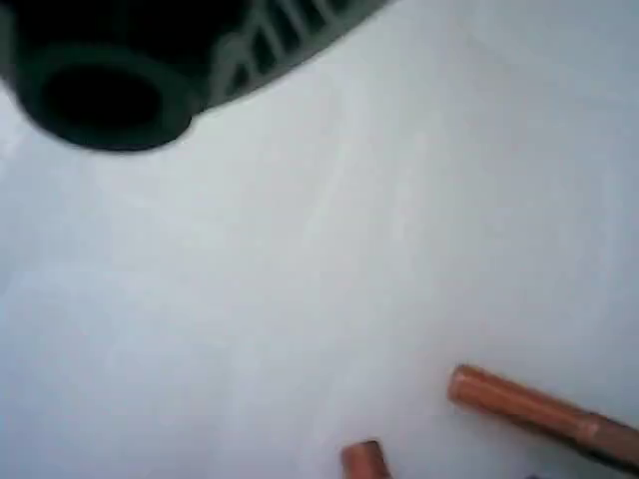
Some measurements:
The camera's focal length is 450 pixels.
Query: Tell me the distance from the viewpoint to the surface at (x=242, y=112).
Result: It's roughly 8.2 inches from the lens.
